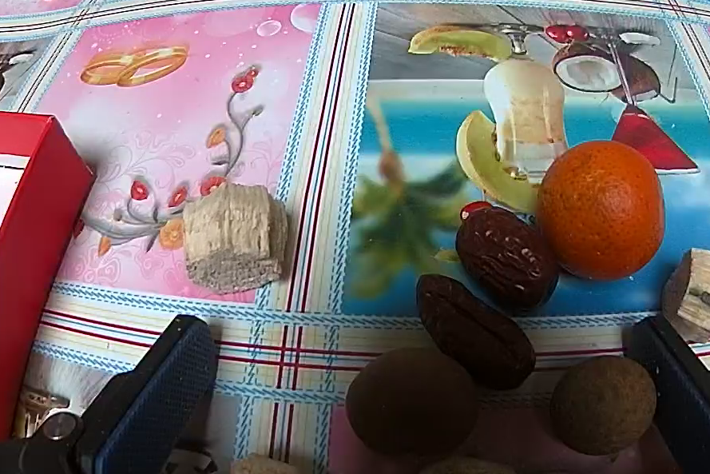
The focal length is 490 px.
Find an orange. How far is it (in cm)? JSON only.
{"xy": [602, 218], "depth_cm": 10.3}
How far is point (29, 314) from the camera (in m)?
0.103
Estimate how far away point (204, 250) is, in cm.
10.6
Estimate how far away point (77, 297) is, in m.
0.116
